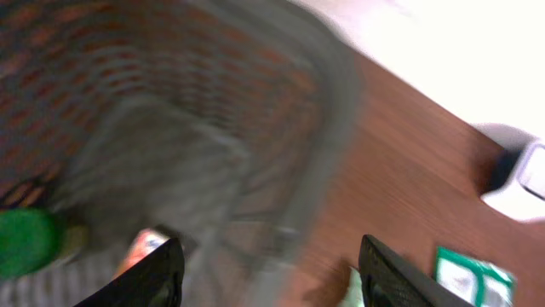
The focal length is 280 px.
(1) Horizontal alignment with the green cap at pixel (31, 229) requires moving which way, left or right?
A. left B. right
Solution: A
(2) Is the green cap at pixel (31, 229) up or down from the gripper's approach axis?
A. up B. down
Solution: B
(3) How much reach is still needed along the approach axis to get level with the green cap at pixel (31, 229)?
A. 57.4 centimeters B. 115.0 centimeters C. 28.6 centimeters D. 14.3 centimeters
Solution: D
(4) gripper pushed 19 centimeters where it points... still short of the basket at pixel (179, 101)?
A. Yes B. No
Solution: A
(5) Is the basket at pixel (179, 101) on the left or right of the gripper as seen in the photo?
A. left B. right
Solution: A
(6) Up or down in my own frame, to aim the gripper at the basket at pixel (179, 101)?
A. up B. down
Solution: B
